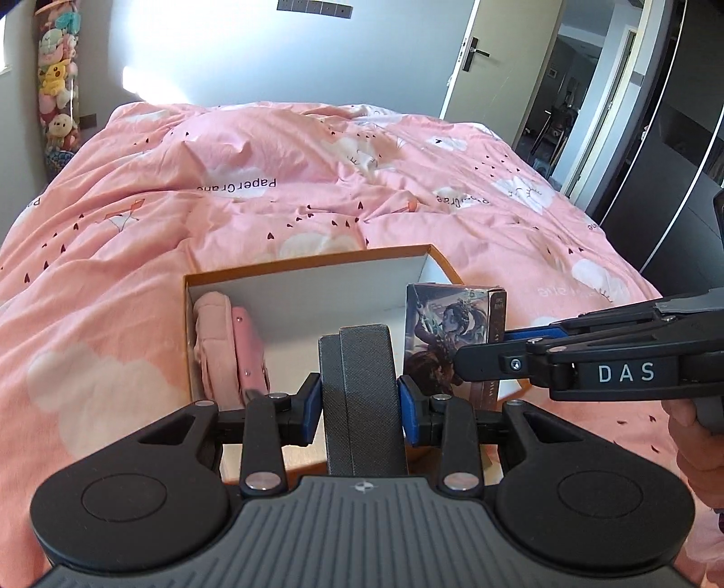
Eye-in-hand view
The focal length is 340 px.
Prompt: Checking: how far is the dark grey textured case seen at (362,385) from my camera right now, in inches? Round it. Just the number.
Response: 5

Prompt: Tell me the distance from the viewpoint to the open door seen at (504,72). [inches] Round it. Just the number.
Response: 73

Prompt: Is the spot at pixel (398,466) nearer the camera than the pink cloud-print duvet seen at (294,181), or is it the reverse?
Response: spot at pixel (398,466)

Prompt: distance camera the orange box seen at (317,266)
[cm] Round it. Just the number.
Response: 38

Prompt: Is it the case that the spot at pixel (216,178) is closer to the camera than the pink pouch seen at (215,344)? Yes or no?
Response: No.

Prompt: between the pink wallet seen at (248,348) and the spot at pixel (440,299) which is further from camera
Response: pink wallet seen at (248,348)

